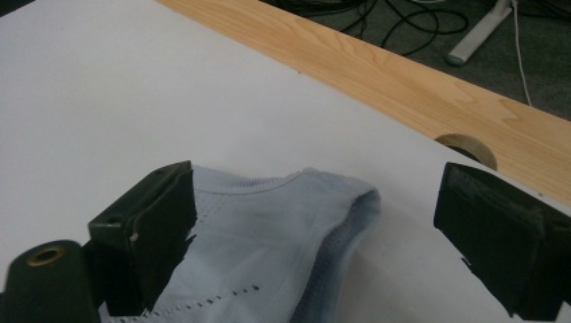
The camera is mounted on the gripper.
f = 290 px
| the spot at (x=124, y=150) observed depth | 239 millimetres. |
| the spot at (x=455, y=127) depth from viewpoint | 245 millimetres. |
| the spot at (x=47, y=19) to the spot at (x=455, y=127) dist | 491 millimetres. |
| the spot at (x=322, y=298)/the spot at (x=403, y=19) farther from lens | The spot at (x=403, y=19). |
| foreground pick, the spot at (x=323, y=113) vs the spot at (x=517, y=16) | The spot at (x=323, y=113). |
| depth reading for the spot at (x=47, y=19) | 373 millimetres. |
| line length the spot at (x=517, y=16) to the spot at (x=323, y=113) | 1546 millimetres. |
